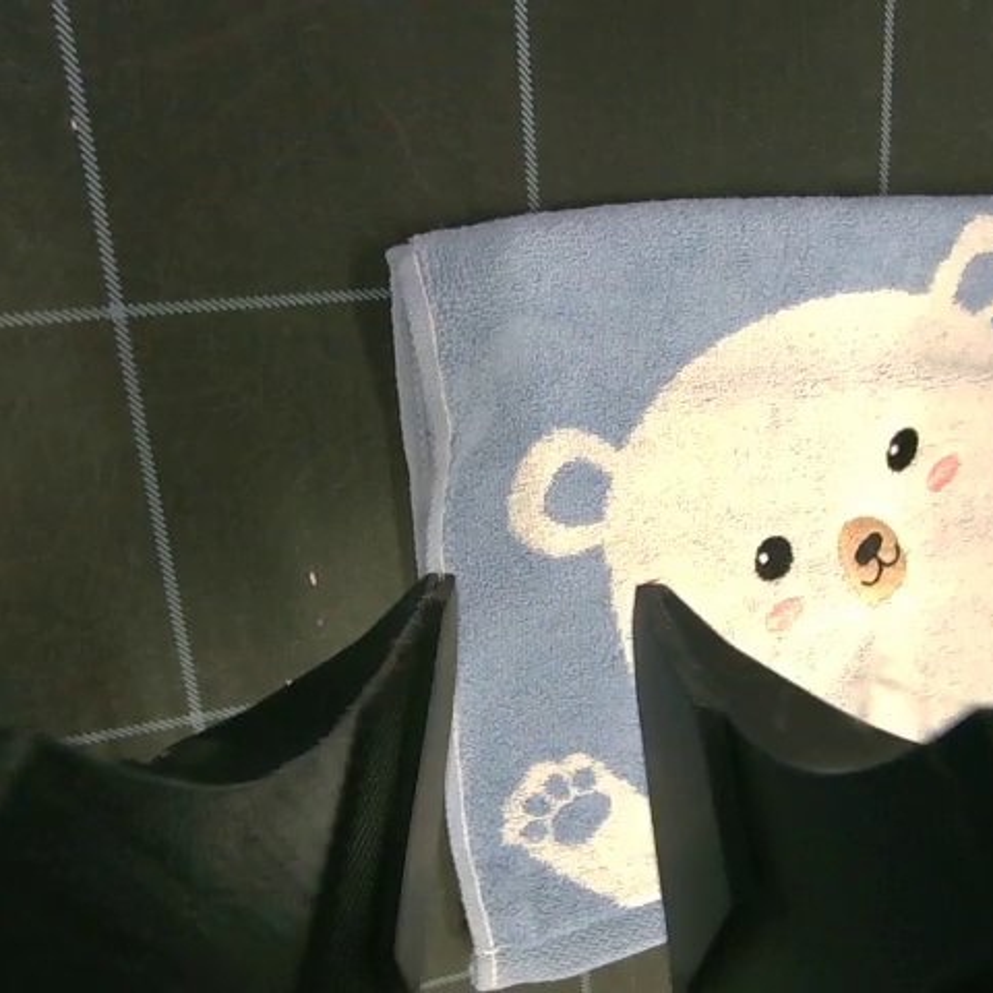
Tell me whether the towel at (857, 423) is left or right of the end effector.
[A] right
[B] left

[A] right

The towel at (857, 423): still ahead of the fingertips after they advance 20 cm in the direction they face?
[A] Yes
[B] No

[B] No

